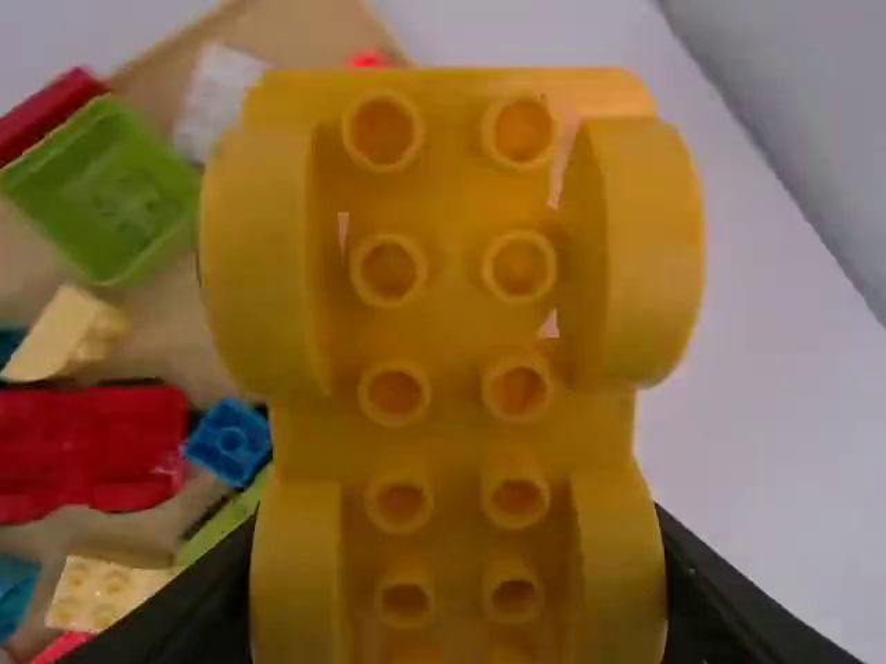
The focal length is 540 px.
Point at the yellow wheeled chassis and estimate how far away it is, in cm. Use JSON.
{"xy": [451, 318], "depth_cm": 7.4}
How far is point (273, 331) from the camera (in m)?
0.064
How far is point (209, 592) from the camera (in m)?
0.065
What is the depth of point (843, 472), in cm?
35.8
